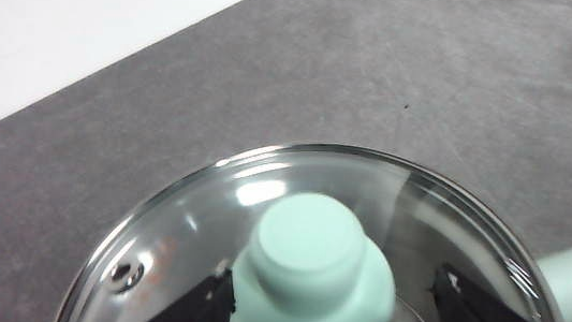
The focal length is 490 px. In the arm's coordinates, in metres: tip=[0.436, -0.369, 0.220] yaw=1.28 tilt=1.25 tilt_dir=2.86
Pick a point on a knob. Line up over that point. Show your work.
Knob: at (309, 277)
Where the gripper would land: (339, 300)
Offset right in the picture ≈ -0.008 m
Offset up in the picture ≈ 0.003 m
Picture right, in the arm's axes = (cos(yaw), sin(yaw)) = (cos(1.28), sin(1.28)) = (0.287, 0.958)
Picture up, in the arm's axes = (-sin(yaw), cos(yaw)) = (-0.958, 0.287)
Move = offset right * picture right + offset up * picture up = -0.008 * (0.287, 0.958) + 0.003 * (-0.958, 0.287) = (-0.005, -0.007) m
Goal = tip + move = (0.436, -0.369) + (-0.005, -0.007) = (0.431, -0.376) m
Length of the move = sqrt((-0.005)^2 + (-0.007)^2) = 0.009 m
Lined up before moving (within 0.02 m)? 0.009 < 0.02, so yes
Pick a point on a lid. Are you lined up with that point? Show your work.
Lid: at (198, 229)
Where the gripper would land: (339, 300)
Offset right in the picture ≈ -0.059 m
Offset up in the picture ≈ 0.061 m
Picture right, in the arm's axes = (cos(yaw), sin(yaw)) = (cos(1.28), sin(1.28)) = (0.287, 0.958)
Picture up, in the arm's axes = (-sin(yaw), cos(yaw)) = (-0.958, 0.287)
Move = offset right * picture right + offset up * picture up = -0.059 * (0.287, 0.958) + 0.061 * (-0.958, 0.287) = (-0.075, -0.039) m
Goal = tip + move = (0.436, -0.369) + (-0.075, -0.039) = (0.361, -0.408) m
Length of the move = sqrt((-0.075)^2 + (-0.039)^2) = 0.085 m
Lined up (within 0.02 m)? 0.085 >= 0.02, so no
